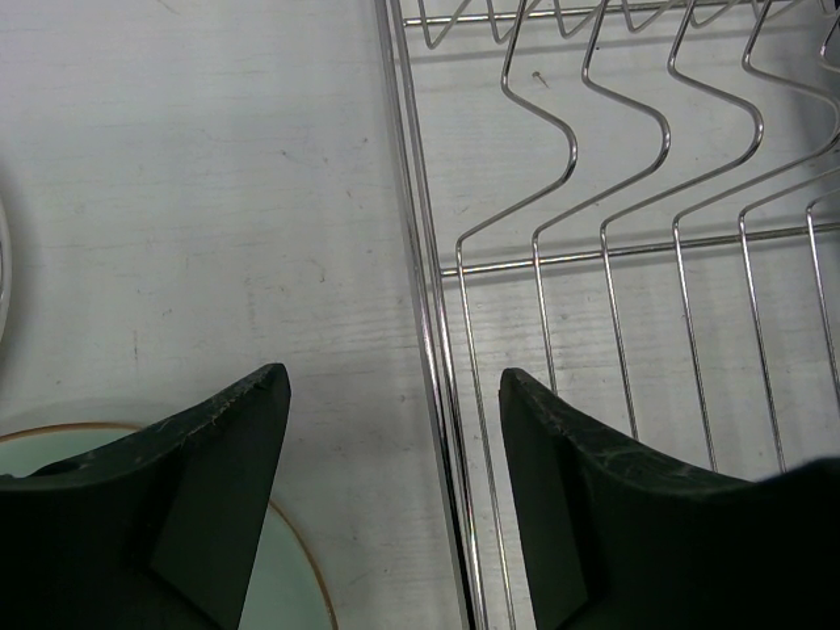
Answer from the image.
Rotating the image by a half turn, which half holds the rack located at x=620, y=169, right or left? Left
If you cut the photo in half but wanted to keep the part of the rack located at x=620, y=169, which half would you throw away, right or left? Left
